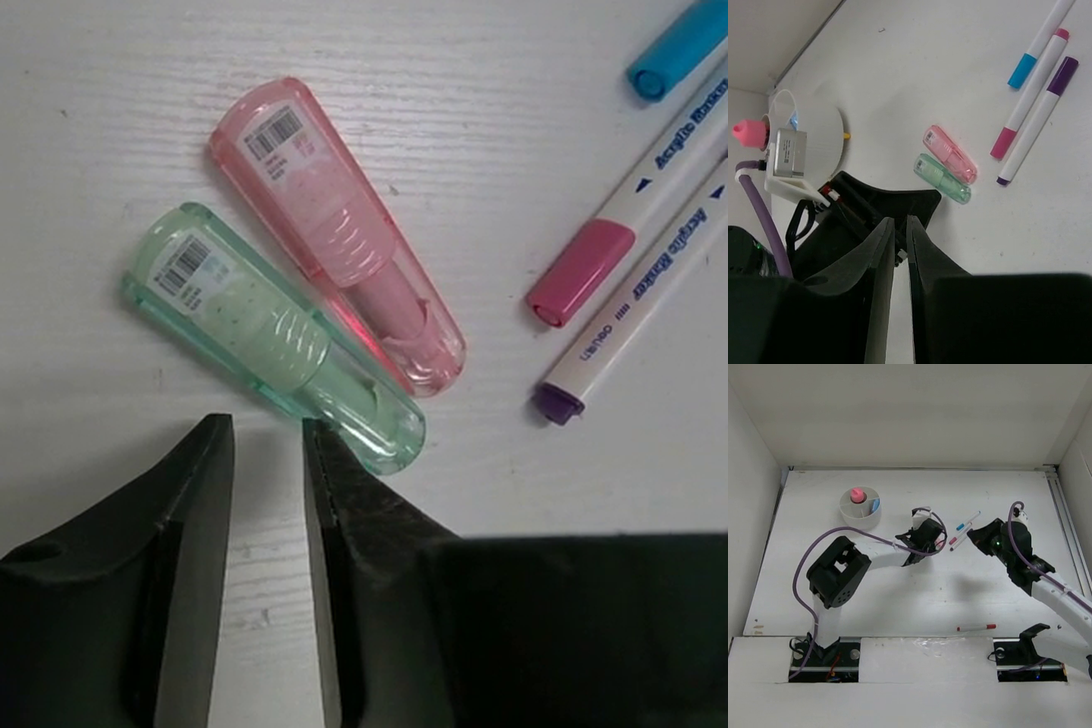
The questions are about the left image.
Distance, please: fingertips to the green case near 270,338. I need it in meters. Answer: 0.021 m
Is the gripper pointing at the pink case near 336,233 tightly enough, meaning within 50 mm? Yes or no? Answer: yes
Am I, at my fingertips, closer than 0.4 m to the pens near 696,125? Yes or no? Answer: yes
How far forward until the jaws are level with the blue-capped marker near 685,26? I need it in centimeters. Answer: 9.7 cm
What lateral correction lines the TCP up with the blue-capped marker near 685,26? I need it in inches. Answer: 4.4 in right
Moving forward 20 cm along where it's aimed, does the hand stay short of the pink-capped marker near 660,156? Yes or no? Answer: no
